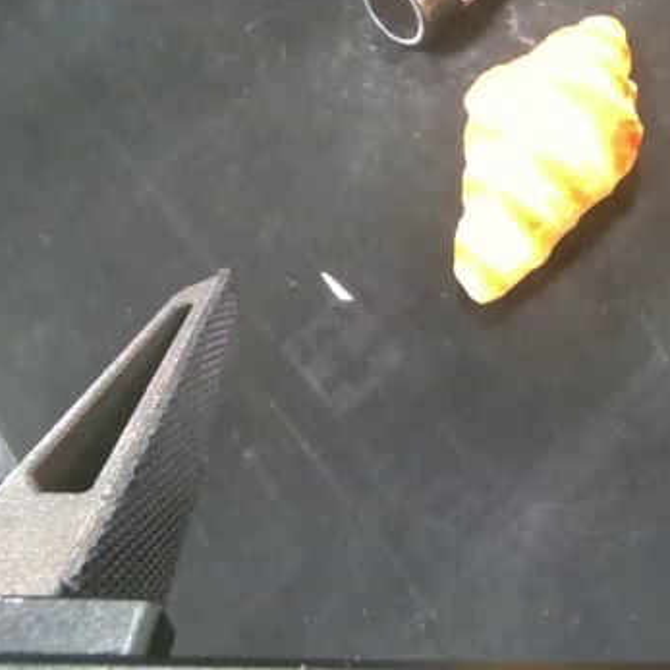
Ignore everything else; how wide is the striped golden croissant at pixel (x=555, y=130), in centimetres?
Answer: 8.0
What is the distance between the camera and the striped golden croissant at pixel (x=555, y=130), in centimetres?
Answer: 27.6
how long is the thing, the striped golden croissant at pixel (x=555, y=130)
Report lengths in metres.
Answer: 0.118
